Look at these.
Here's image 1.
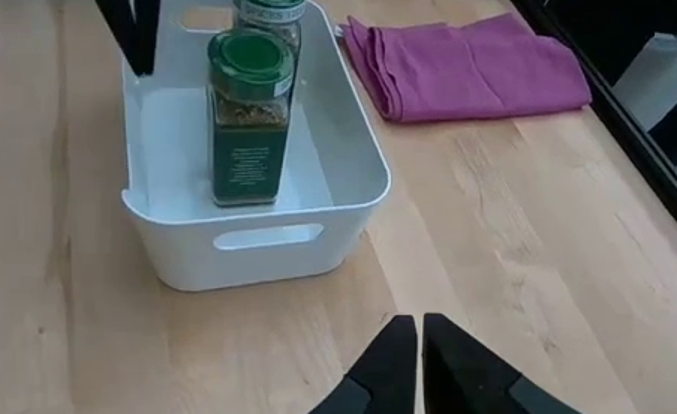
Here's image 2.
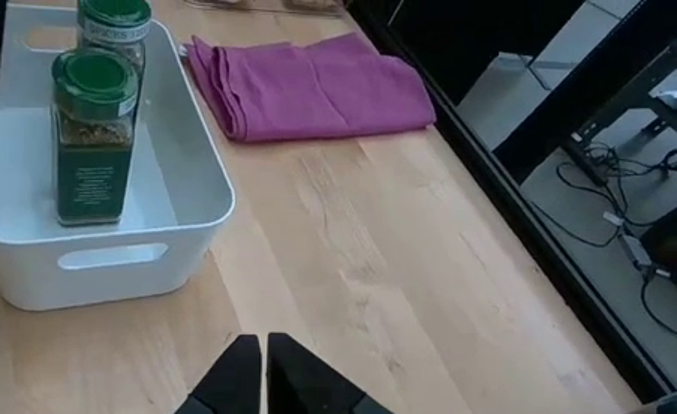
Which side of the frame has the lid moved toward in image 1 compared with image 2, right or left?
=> right
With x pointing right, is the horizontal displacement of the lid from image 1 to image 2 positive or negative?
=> negative
